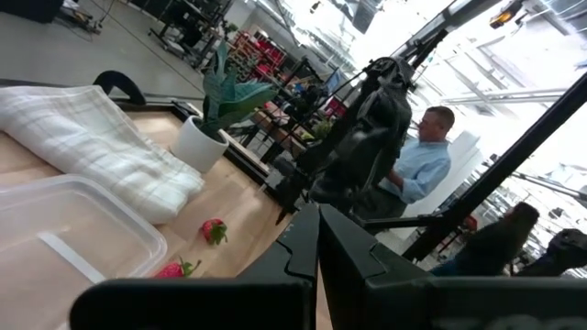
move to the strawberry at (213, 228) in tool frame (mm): 133 to the left, 180 down and 287 forward
